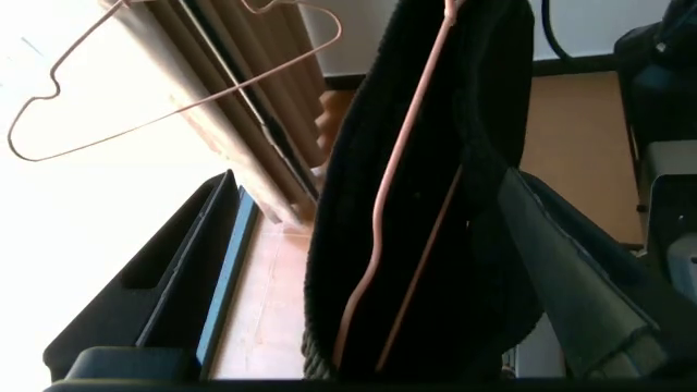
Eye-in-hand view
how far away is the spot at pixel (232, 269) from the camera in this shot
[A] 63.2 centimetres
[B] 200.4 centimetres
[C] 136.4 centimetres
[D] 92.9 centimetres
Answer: C
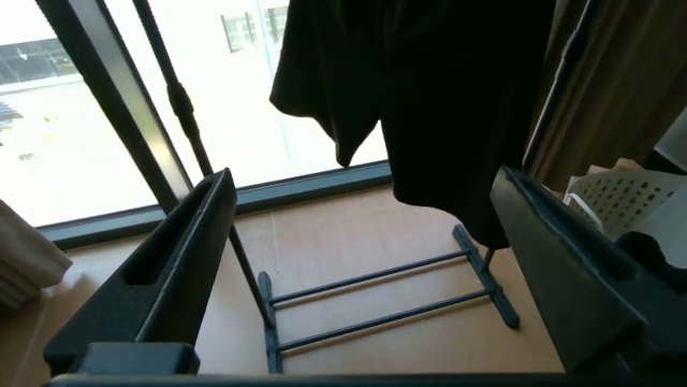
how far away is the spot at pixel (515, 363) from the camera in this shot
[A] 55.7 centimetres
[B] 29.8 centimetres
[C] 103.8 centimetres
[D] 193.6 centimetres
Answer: C
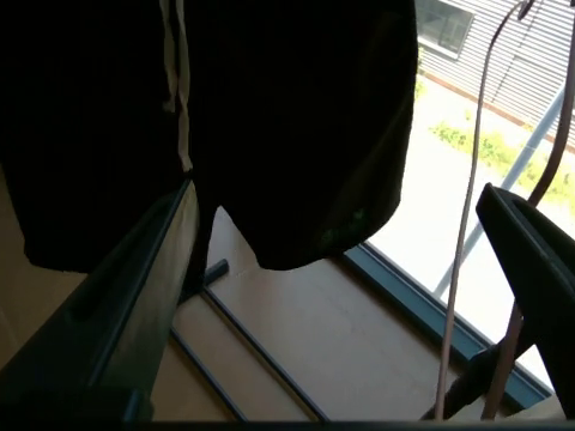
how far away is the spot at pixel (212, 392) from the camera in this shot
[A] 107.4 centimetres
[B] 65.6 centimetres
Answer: A
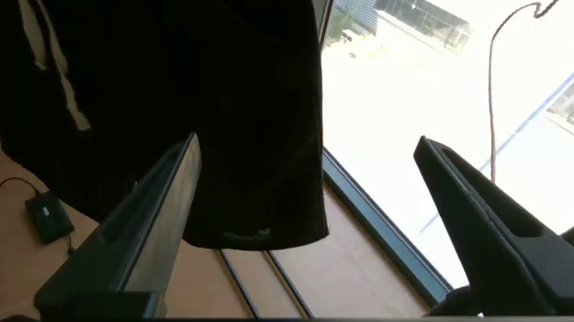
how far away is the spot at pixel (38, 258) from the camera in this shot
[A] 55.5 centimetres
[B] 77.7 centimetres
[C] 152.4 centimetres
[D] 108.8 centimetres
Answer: D
